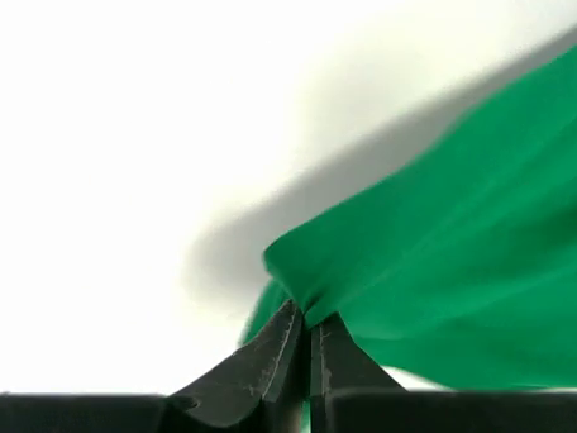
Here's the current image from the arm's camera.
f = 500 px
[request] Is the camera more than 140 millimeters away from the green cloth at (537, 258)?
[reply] Yes.
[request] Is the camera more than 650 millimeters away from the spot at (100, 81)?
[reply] No.
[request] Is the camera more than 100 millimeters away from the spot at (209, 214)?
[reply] Yes.
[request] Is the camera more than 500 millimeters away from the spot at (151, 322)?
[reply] No.
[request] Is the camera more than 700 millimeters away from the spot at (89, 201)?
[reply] No.
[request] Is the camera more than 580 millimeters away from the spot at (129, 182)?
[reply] No.
